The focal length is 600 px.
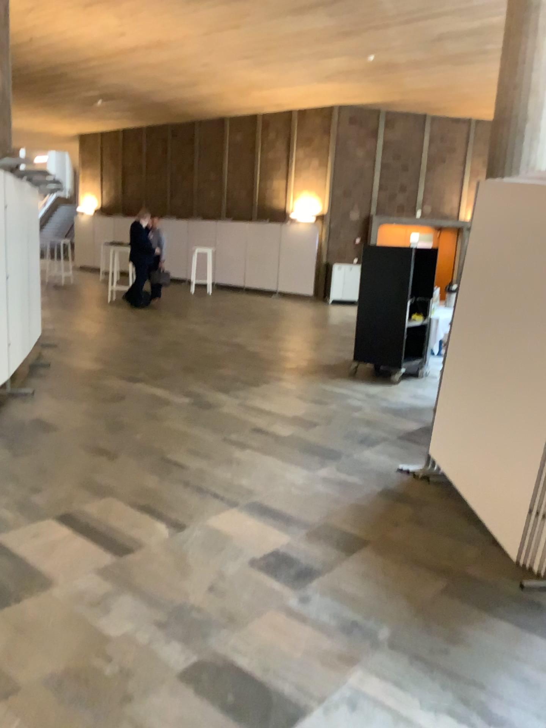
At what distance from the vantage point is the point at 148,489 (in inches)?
142

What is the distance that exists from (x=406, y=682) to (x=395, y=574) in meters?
0.72

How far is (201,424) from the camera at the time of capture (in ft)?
15.9

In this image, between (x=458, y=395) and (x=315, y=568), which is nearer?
(x=315, y=568)

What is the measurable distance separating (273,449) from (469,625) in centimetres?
213

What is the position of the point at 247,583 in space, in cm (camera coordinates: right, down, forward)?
(-12, 99, 269)

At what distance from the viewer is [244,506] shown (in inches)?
136

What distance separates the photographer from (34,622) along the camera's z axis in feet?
7.62

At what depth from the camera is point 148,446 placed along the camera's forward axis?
4.30 metres

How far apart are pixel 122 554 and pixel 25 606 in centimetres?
53

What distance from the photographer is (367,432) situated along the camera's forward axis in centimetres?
491

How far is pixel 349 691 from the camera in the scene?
207cm

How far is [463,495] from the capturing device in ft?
11.7

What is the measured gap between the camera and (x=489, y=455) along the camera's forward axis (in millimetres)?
3260

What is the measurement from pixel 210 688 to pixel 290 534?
1.18m

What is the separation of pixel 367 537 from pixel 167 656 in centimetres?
133

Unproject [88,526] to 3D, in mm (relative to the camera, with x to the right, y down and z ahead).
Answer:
(-958, 846, 3107)

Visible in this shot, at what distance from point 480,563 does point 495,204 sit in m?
1.90

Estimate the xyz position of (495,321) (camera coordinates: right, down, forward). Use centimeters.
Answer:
(120, -22, 328)
